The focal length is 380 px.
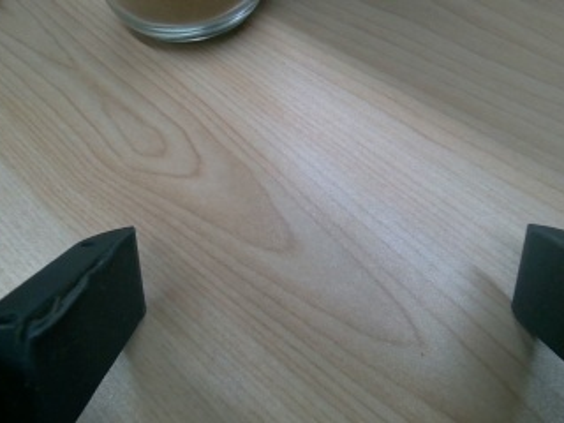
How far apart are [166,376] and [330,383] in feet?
0.156

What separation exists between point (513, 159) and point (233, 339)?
0.120 meters

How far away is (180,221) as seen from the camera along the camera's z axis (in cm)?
13.5

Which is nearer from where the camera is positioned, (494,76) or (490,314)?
(490,314)

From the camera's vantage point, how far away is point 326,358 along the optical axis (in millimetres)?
112

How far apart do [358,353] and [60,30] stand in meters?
0.194

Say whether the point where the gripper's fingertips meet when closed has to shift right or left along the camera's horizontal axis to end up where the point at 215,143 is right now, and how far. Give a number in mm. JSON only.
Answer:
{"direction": "left", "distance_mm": 37}

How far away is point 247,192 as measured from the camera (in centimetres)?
13.9

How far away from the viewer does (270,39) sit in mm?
175

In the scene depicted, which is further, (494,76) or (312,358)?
(494,76)

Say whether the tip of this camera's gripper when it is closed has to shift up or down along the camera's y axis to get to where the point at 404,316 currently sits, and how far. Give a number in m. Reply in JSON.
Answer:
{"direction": "down", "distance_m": 0.026}

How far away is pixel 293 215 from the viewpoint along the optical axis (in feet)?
0.441

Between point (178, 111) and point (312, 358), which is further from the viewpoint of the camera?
point (178, 111)

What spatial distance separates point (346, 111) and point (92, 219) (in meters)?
0.104

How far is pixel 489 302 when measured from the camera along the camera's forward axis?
11.8 cm

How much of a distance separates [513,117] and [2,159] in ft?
0.663

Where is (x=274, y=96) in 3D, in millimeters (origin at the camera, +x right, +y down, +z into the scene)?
(-3, -48, 159)

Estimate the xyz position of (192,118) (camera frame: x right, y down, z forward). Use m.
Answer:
(-0.036, -0.037, 0.155)

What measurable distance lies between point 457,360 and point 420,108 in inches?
3.79

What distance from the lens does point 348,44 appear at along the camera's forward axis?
17.3 centimetres

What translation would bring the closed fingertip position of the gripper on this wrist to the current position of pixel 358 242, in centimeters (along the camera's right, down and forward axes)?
(1.5, 0.4, 1.7)

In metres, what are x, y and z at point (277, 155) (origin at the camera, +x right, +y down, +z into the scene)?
(-0.002, -0.021, 0.146)

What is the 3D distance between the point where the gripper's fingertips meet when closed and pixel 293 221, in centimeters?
2.3

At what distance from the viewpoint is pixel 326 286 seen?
0.122m

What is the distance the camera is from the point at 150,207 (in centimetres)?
13.8
